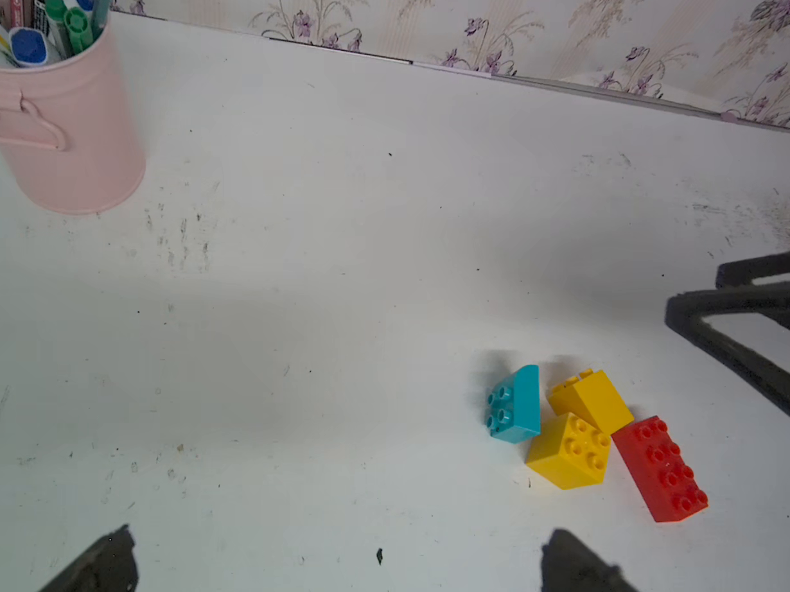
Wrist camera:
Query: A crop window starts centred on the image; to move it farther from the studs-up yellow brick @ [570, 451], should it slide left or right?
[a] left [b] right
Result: a
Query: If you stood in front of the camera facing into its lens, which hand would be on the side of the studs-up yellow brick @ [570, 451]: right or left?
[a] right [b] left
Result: b
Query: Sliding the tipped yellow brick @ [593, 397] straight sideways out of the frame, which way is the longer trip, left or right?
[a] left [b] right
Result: a
